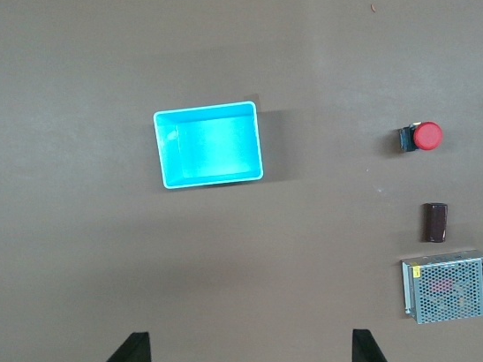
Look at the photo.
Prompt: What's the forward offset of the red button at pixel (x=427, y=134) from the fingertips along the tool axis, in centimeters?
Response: 31.8 cm

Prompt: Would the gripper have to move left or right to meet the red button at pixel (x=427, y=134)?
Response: Right

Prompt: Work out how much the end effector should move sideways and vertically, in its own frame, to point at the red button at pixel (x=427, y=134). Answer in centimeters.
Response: Right 22.0 cm; up 13.8 cm

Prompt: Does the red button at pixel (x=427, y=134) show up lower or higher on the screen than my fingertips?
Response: Higher

